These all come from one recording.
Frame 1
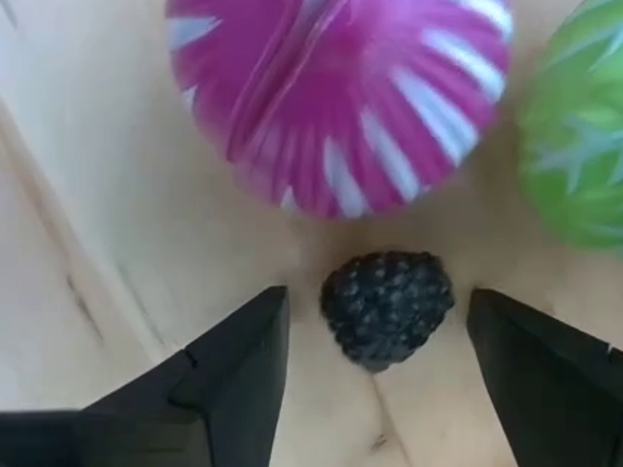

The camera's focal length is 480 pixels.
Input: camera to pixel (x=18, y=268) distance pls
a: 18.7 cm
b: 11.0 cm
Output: b
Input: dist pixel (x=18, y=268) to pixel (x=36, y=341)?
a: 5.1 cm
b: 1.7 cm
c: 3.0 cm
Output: b
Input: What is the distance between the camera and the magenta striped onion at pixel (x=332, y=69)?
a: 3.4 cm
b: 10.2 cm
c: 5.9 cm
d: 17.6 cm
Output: c
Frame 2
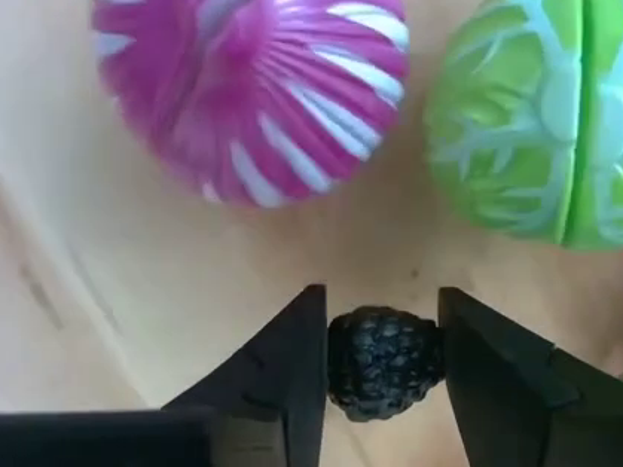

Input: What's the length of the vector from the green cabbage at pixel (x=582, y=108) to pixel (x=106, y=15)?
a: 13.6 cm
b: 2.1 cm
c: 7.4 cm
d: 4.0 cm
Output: c
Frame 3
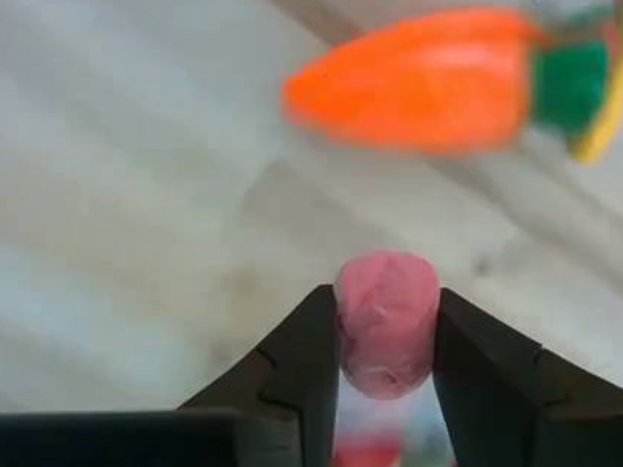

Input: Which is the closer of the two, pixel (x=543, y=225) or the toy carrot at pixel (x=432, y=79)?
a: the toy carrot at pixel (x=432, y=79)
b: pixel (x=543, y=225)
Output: a
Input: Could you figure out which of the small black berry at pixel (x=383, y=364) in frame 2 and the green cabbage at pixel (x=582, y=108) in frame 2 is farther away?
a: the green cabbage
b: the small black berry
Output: b
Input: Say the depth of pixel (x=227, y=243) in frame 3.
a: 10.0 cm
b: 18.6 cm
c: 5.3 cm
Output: b
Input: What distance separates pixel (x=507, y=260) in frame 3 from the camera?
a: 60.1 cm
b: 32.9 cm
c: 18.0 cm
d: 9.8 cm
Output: c
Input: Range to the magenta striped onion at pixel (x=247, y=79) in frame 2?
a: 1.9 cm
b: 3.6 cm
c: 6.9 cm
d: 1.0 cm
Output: c
